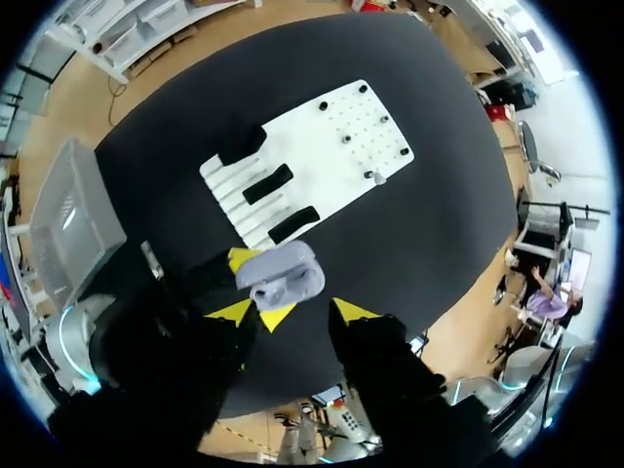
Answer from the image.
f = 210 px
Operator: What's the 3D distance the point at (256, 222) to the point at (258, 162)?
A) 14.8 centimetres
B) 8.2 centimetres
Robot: B)
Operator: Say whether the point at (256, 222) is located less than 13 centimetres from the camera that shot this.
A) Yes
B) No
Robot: B)
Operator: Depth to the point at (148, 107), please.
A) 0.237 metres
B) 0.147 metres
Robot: A)
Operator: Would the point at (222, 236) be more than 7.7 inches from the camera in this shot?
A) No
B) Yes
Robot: B)
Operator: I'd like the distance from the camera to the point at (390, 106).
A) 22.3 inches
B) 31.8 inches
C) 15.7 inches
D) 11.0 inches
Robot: D)
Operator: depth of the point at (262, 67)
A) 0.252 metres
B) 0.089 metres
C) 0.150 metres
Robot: A)
